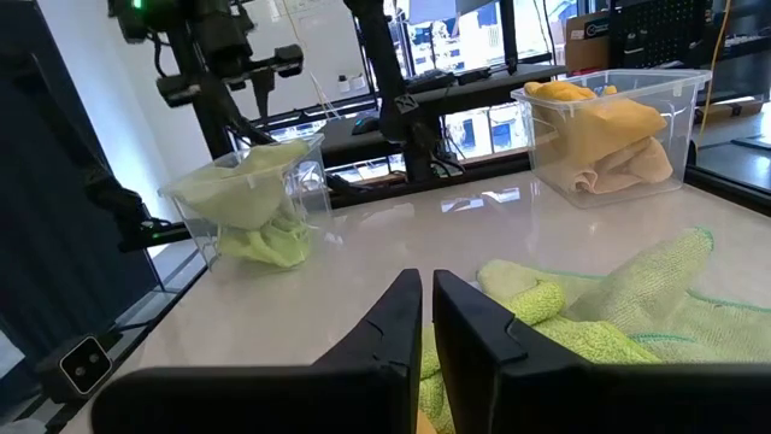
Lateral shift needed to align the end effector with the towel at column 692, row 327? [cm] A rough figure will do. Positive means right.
22
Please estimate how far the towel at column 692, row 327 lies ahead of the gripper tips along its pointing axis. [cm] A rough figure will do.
16
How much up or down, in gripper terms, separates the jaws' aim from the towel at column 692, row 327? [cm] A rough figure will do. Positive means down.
13
